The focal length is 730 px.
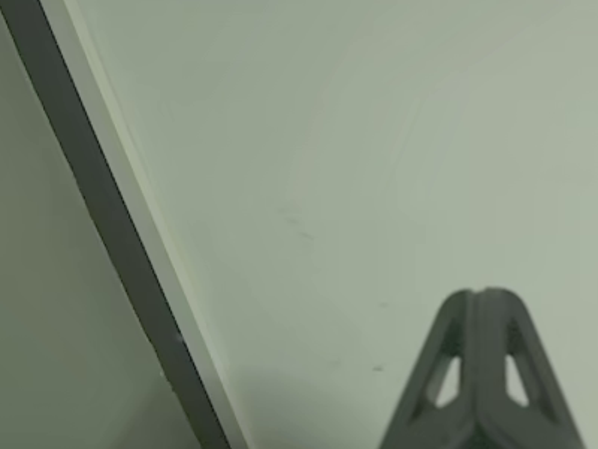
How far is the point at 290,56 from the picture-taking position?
2.157 feet

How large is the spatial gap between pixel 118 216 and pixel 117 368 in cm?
17.5

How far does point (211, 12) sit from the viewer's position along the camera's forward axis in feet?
2.17

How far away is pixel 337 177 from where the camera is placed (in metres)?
0.70

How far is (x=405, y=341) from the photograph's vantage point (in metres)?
0.77

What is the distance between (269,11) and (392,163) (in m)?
0.17

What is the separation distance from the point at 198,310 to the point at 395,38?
375 mm

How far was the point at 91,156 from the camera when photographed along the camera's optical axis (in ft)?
2.50

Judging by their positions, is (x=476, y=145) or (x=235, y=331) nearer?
(x=476, y=145)

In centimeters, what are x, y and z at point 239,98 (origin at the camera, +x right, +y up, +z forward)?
(-4.8, 11.3, 69.2)

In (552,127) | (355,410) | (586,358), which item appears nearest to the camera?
(552,127)

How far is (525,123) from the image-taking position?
0.62m

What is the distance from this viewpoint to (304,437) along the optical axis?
880mm

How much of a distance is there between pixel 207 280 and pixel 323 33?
0.30 meters

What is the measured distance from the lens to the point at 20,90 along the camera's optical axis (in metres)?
0.75

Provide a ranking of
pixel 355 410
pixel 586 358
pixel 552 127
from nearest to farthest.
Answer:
pixel 552 127 → pixel 586 358 → pixel 355 410

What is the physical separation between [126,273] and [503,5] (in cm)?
47.5

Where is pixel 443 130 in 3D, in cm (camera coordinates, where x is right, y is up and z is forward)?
(13.0, 8.4, 64.6)

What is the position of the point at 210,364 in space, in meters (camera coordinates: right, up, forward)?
(-0.097, -0.159, 0.853)

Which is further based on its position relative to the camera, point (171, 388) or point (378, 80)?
point (171, 388)

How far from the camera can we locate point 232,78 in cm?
68.4

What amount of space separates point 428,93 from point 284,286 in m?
0.26
